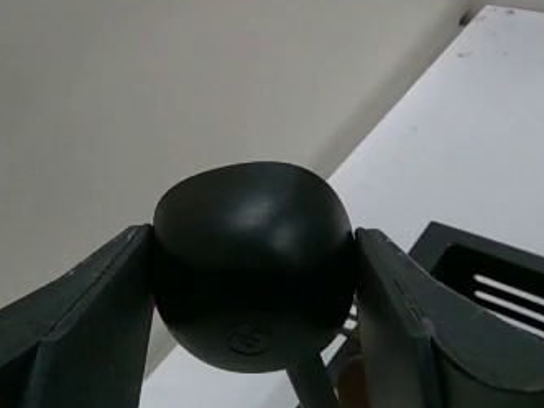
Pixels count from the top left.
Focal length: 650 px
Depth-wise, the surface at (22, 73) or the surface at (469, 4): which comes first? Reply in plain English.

For the surface at (22, 73) versus the surface at (469, 4), closer to the camera is the surface at (22, 73).

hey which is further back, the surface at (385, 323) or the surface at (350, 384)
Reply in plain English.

In terms of distance to the camera, between the surface at (385, 323) and the surface at (350, 384) the larger belongs to the surface at (350, 384).

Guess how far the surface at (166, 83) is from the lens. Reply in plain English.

The picture puts the surface at (166, 83) at a depth of 40.5 centimeters.

